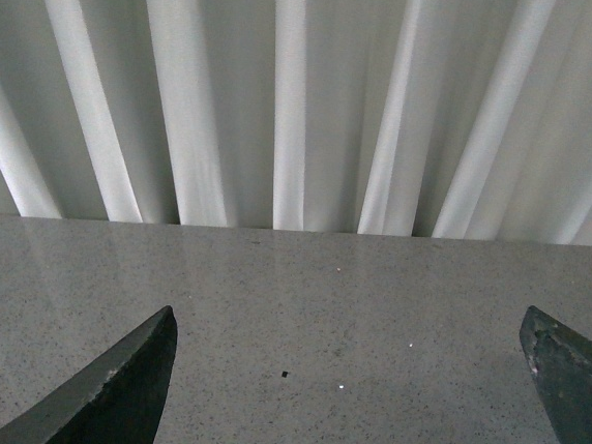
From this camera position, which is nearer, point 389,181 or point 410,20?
point 410,20

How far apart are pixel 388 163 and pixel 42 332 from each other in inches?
18.64

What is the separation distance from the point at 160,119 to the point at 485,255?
51.9cm

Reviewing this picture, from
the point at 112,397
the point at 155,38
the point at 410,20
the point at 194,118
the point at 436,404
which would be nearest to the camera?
the point at 112,397

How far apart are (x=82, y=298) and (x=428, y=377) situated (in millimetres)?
419

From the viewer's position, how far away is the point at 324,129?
568 millimetres

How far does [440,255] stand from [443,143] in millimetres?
163

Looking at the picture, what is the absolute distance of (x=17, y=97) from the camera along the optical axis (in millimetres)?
592

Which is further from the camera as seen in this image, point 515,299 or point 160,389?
point 515,299

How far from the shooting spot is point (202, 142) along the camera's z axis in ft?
1.903

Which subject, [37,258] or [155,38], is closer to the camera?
[155,38]

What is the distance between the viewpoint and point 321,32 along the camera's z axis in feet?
1.621

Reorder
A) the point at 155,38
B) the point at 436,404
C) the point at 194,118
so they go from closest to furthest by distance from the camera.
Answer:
the point at 436,404
the point at 155,38
the point at 194,118

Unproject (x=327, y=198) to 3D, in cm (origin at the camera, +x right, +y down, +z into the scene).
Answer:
(4.8, -3.6, 63.2)

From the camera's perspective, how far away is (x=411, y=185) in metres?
0.599

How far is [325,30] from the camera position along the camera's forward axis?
497mm

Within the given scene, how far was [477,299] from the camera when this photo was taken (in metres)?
0.518

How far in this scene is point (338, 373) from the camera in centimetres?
41.8

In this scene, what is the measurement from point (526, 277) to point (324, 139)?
0.339m

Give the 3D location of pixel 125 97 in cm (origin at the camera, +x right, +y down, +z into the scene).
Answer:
(-23.1, -16.8, 56.8)

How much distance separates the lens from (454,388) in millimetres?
402

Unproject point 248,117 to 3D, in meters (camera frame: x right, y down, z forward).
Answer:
(-0.066, -0.148, 0.592)

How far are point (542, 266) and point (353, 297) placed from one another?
0.292 m
